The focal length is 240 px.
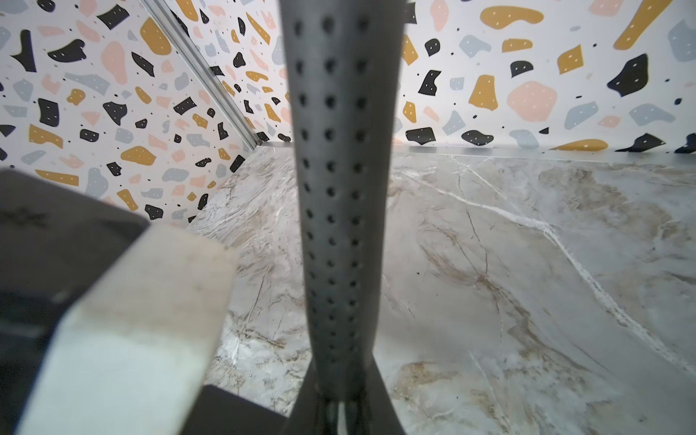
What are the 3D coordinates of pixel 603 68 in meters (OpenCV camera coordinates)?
(0.312, -0.165, 0.292)

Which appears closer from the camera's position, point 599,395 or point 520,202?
point 599,395

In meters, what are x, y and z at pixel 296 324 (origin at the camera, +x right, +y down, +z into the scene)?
(-0.065, 0.142, 0.344)

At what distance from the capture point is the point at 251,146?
0.773 metres

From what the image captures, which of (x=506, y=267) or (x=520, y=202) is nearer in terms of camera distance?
(x=506, y=267)

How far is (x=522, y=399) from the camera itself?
219mm

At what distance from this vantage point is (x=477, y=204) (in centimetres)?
35.0

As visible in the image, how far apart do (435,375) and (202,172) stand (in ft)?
2.325

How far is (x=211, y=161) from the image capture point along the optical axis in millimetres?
701

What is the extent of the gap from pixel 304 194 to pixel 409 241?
1.067 feet

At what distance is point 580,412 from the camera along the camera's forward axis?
0.202 m

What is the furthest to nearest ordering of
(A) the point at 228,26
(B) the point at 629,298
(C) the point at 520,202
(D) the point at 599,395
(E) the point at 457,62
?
1. (A) the point at 228,26
2. (E) the point at 457,62
3. (C) the point at 520,202
4. (B) the point at 629,298
5. (D) the point at 599,395

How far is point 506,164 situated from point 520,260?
155 millimetres

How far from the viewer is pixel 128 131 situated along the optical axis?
1.807 feet

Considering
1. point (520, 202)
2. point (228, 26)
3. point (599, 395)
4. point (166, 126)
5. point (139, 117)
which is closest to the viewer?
point (599, 395)

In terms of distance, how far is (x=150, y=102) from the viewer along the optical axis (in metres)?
0.571

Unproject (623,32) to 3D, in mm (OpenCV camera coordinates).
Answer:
(305, -186, 264)

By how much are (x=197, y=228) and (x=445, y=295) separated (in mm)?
568

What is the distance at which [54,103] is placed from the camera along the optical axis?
462 millimetres

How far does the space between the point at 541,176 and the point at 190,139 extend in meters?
0.763

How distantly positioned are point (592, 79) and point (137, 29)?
2.693 ft

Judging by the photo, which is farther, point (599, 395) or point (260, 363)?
point (260, 363)

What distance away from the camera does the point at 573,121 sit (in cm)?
34.3
